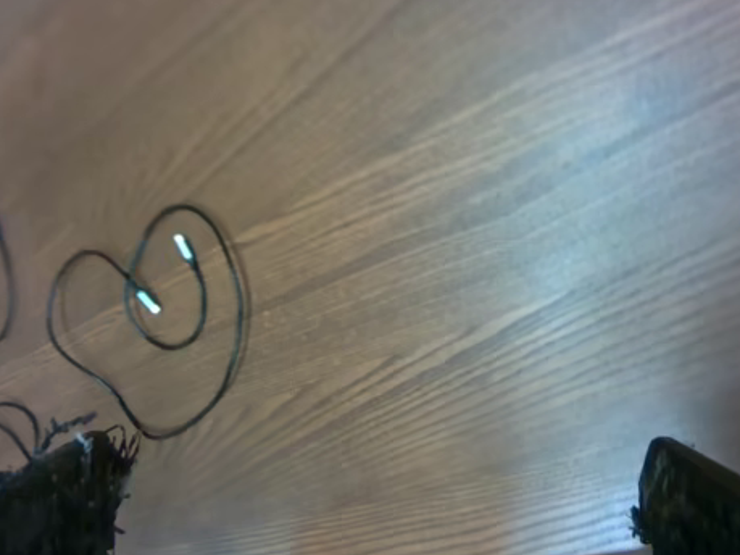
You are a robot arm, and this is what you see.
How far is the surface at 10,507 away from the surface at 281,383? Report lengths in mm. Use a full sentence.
The straight-line distance between the surface at 10,507 and the surface at 281,383 is 461 millimeters.

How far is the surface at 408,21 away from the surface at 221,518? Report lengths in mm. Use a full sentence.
The straight-line distance between the surface at 408,21 and the surface at 221,518 is 531 millimeters.

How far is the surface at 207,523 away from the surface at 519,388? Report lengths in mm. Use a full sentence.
The straight-line distance between the surface at 207,523 and the surface at 519,388 is 390 millimeters.

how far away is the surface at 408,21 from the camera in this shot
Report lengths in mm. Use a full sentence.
The surface at 408,21 sits 432 millimeters from the camera.

